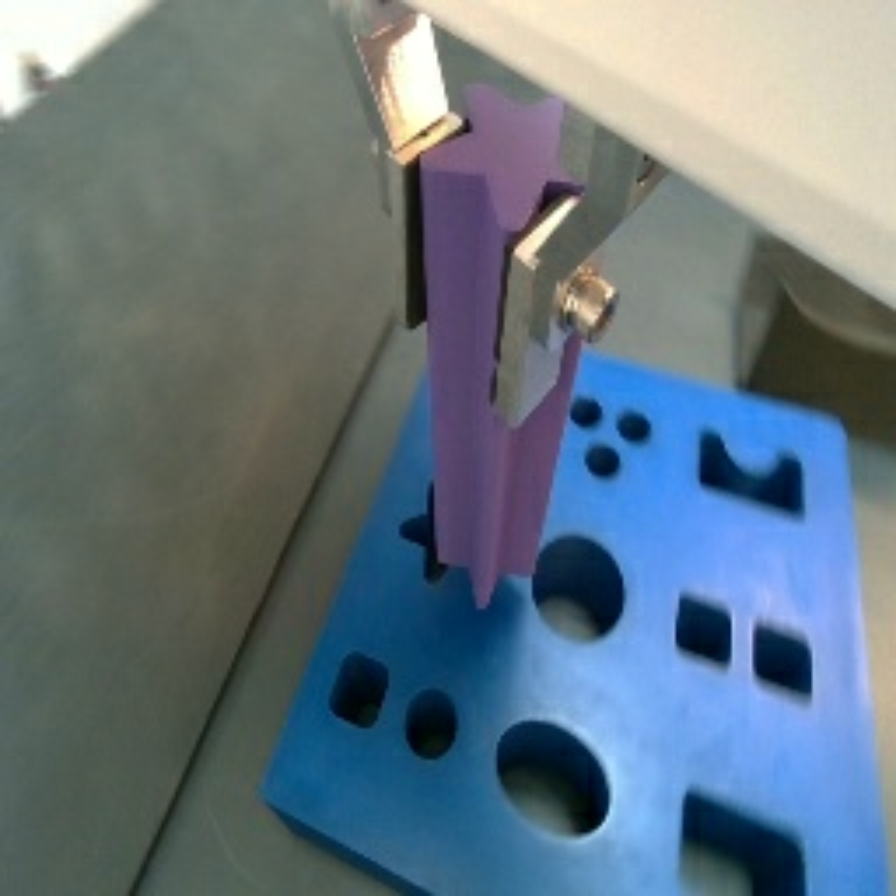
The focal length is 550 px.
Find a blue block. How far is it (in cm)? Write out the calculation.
Pixel: (701, 544)
Opposite edges: (327, 626), (859, 626)
Size in pixels = 859 - 327 = 532 px
True size ≈ 23.6 cm
Depth = focal length × true size / size in pixels = 550 × 23.6 / 532 = 24.4 cm
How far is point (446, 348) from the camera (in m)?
0.154
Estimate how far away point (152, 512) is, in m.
0.272
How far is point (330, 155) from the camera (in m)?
0.392
